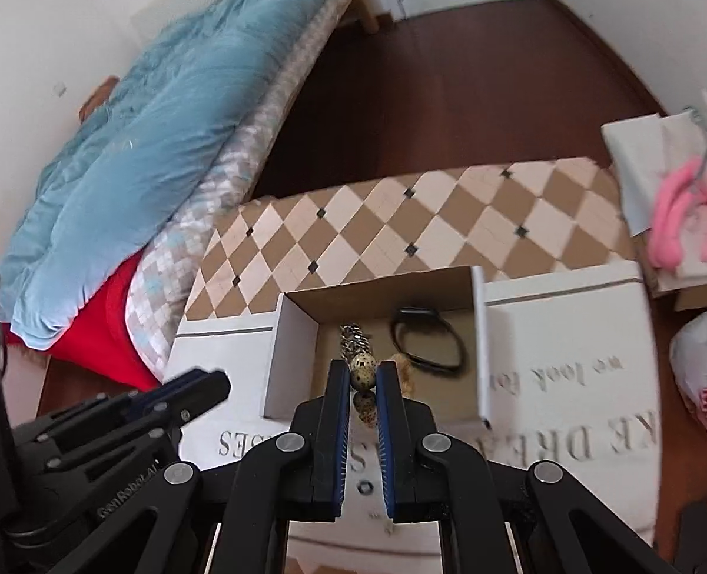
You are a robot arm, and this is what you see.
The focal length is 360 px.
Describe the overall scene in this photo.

A black robotic gripper reaches over an open cardboard box holding a few small items, set on a surface with printed lettering and a brown and cream diamond pattern. A bed with blue bedding is at the upper left, and a dark reddish-brown floor stretches behind. Something bright pink rests on a pale surface at the right edge.

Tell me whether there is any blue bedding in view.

Yes, there is blue bedding at the upper left.

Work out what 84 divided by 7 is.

It is 12.

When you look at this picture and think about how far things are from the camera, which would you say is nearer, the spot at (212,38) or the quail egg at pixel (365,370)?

The quail egg at pixel (365,370) is nearer.

